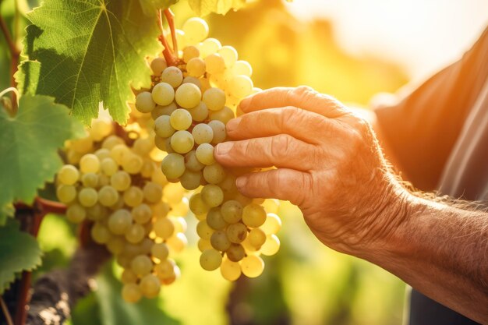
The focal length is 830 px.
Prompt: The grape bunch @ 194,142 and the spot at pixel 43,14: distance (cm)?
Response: 14.9 centimeters

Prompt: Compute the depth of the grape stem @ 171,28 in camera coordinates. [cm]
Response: 66.4 centimeters

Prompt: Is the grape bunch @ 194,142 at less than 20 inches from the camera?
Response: No

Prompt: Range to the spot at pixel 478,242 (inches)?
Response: 26.6 inches

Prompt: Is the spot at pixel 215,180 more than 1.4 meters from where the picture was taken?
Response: No

